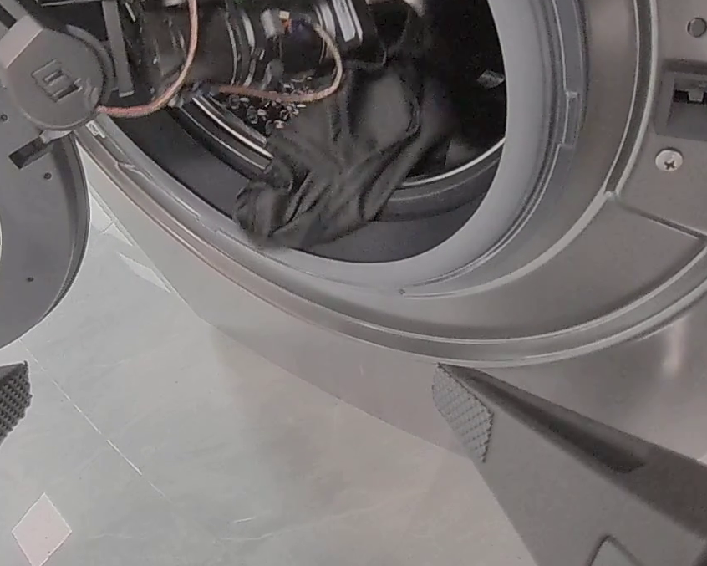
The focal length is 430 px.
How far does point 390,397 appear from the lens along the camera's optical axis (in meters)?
0.435

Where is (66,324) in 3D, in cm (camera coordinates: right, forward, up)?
(-52.6, 72.0, -10.9)

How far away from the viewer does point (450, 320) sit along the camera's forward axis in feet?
0.852

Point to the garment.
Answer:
(353, 152)

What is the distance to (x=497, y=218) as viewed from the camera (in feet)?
0.557

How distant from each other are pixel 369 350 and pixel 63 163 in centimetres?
29.6

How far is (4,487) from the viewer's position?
1.790 ft

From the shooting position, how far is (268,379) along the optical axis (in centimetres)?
60.6

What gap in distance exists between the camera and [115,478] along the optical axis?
548 millimetres

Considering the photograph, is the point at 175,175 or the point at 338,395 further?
the point at 338,395

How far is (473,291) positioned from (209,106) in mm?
260

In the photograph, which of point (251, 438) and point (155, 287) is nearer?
point (251, 438)

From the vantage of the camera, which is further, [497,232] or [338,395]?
[338,395]

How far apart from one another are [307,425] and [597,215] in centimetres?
47.9

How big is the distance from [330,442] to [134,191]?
37.4cm

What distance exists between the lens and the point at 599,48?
0.100m

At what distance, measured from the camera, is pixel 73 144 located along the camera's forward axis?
0.307 metres

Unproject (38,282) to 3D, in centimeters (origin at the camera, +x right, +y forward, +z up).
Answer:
(-30.6, 36.4, -1.7)
